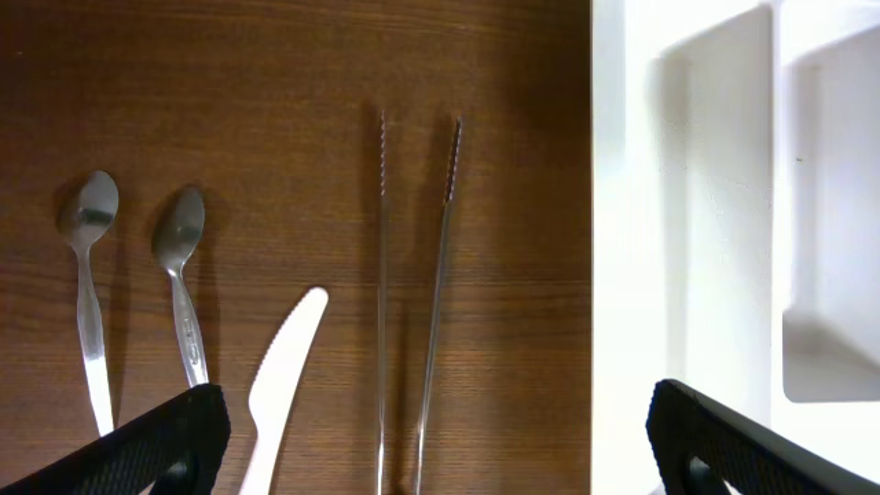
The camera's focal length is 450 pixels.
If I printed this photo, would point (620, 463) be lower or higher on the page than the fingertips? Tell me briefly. In the photo, point (620, 463) appears lower than the fingertips.
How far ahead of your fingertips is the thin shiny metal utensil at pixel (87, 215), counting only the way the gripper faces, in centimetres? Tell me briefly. 14.2cm ahead.
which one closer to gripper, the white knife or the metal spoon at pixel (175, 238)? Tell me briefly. My pick is the white knife.
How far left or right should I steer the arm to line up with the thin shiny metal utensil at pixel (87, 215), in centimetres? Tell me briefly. Probably 18.3cm left.
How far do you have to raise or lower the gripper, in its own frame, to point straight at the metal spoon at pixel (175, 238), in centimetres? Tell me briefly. It's 2.6cm down.
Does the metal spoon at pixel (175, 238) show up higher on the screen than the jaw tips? Yes.
